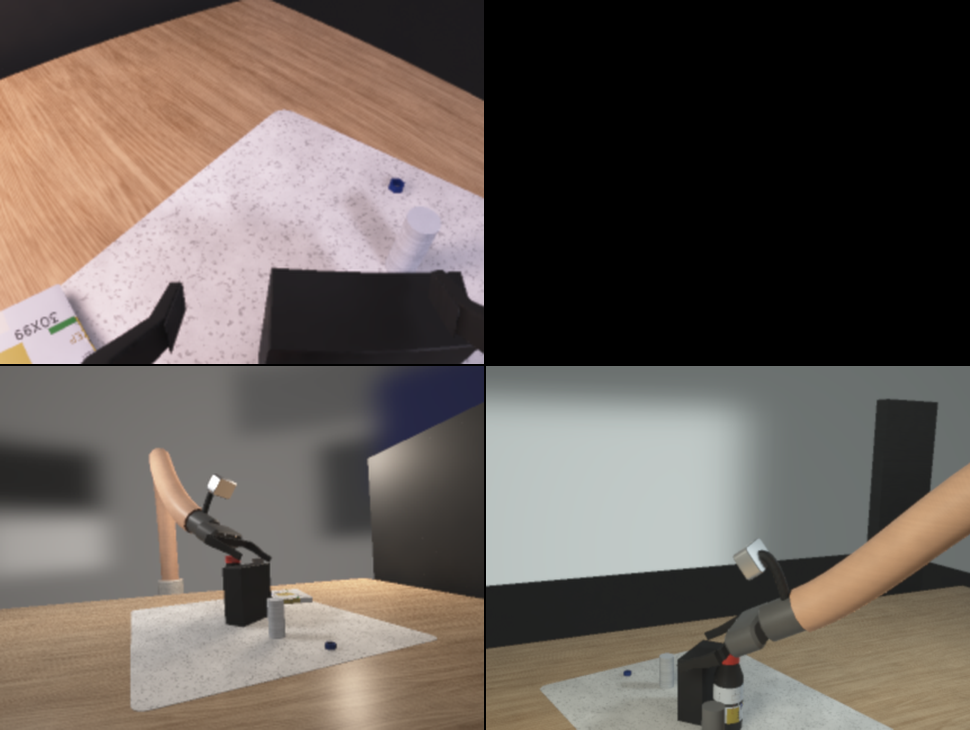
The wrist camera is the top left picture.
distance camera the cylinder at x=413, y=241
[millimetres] around 256 mm
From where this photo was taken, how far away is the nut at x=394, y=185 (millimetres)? around 344 mm
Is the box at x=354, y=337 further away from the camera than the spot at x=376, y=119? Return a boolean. false
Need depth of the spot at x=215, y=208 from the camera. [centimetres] around 33.0 cm
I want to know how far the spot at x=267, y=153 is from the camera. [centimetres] around 37.9 cm
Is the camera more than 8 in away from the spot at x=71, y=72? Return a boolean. true
